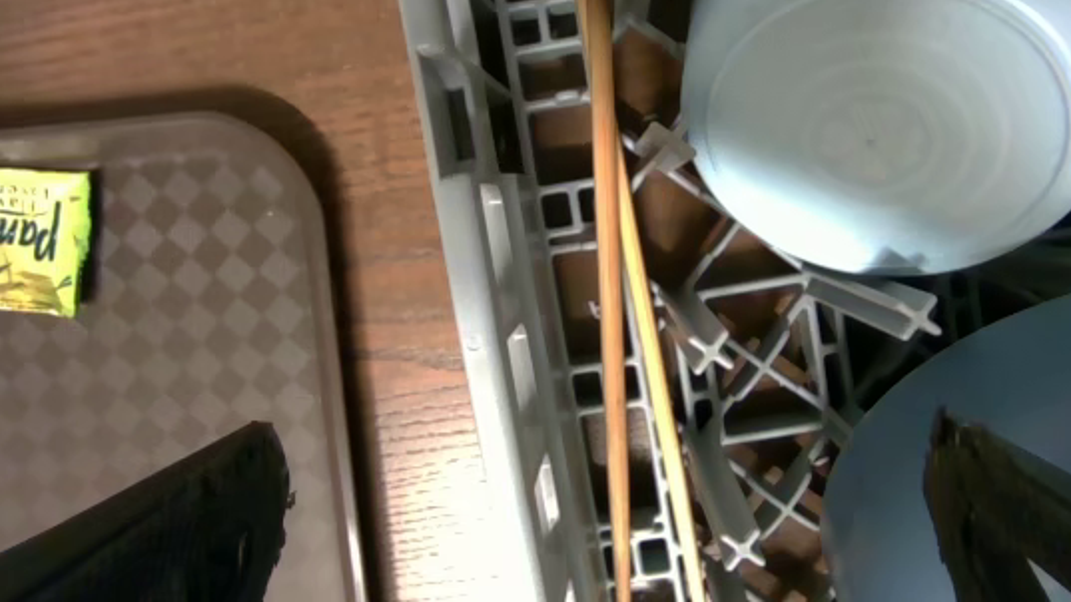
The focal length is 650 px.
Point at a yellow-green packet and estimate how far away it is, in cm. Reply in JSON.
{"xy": [24, 206], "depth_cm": 24.9}
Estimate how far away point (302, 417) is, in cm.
25.8
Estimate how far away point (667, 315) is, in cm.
23.5
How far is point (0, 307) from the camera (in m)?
0.249
